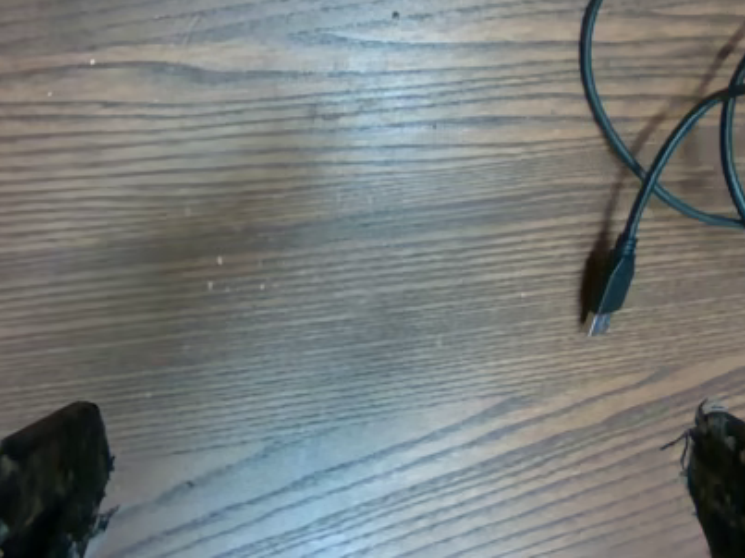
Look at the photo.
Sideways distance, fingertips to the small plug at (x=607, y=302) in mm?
Right 88 mm
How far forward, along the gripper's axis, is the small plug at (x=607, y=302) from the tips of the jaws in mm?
Around 148 mm
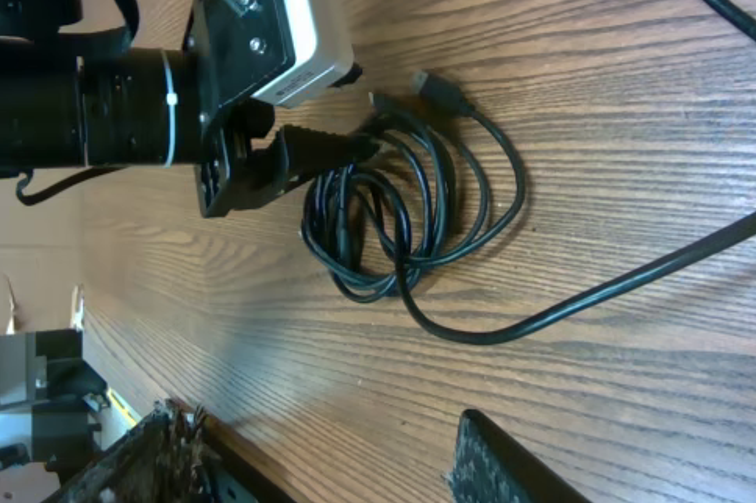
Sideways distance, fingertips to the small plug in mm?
Right 59 mm
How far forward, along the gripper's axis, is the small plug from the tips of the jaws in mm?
Around 225 mm
